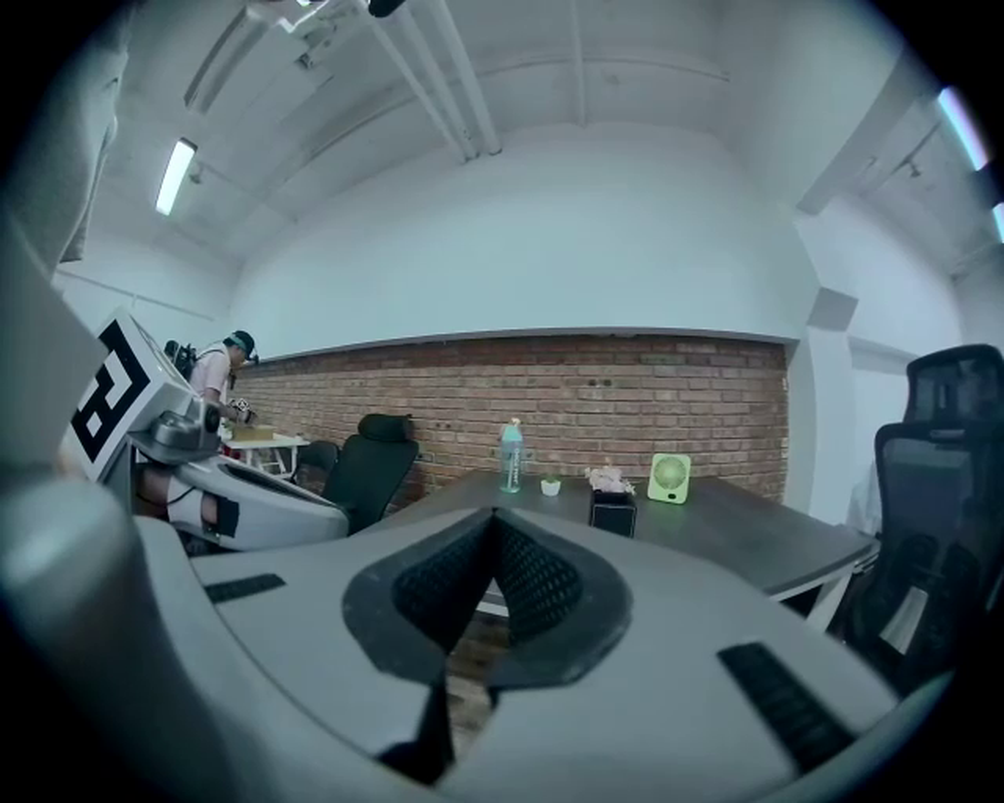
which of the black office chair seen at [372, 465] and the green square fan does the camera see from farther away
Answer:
black office chair
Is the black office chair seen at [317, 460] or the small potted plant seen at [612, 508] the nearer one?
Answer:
small potted plant
